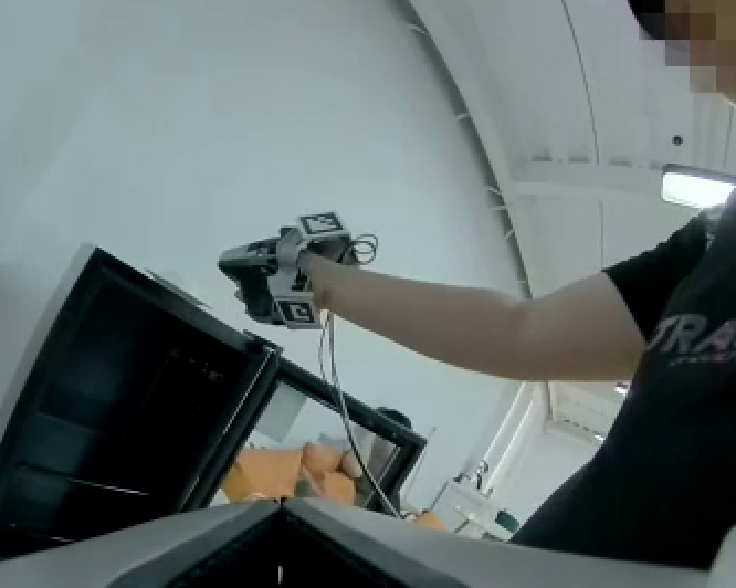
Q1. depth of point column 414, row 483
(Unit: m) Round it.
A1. ~2.5 meters.

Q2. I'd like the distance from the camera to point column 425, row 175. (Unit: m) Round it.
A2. ~1.7 meters.

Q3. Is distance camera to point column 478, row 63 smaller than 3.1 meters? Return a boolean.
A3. True

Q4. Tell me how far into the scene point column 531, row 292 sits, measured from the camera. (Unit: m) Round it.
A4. ~3.1 meters.

